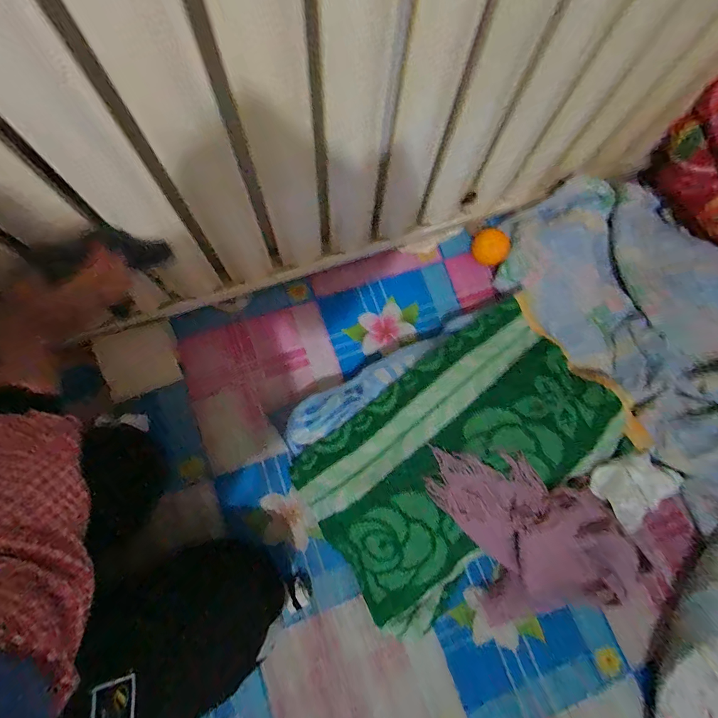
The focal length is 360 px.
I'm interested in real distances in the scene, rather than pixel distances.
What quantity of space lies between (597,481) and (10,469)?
714 millimetres

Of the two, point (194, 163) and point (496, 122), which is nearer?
point (194, 163)

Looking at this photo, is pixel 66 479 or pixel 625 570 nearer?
pixel 66 479

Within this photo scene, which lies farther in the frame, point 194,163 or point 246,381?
point 246,381

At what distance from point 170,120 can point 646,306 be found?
764 mm

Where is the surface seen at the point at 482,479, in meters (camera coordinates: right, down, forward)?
(0.175, 0.170, 0.510)

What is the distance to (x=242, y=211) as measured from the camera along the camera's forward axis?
450mm

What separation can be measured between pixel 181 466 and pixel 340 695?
0.421 metres

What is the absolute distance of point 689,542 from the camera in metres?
0.564

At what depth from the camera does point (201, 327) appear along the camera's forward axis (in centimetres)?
61.5

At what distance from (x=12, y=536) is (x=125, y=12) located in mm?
416

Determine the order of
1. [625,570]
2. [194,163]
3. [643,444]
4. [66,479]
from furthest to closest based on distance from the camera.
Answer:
[643,444], [625,570], [194,163], [66,479]

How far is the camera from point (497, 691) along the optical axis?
575 mm

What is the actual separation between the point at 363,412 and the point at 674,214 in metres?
0.683

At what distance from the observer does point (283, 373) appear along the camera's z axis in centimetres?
63.4

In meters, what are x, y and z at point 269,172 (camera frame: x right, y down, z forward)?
(-0.106, -0.221, 0.422)

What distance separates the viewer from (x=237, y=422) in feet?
1.994

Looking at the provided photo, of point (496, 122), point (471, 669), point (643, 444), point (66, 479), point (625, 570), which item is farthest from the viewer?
point (471, 669)

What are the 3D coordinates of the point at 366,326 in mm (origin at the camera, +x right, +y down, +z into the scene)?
(14, -61, 660)

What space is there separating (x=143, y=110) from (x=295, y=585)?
0.615 metres

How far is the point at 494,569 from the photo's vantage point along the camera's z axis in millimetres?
548

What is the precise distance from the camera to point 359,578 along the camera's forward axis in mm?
521

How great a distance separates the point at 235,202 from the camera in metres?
0.435
